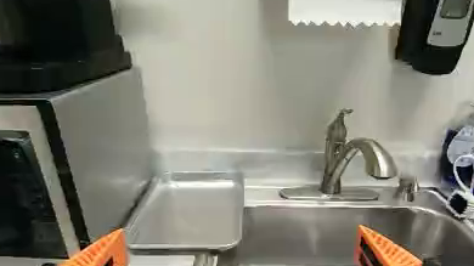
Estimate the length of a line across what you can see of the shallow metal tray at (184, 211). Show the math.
True span ≈ 25.7 cm
Endpoints: (136, 211), (242, 211)
Span in pixels = 242 − 136 = 106 px
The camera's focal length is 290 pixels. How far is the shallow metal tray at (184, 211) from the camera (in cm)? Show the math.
Distance = focal length × true span ÷ span in pixels = 290 × 25.7 ÷ 106 = 70.3 cm
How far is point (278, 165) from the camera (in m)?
0.83
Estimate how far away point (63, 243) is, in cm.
46.6
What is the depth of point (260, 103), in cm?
77.9
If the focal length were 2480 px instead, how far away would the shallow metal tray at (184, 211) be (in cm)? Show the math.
Distance = focal length × true span ÷ span in pixels = 2480 × 25.7 ÷ 106 = 601.3 cm
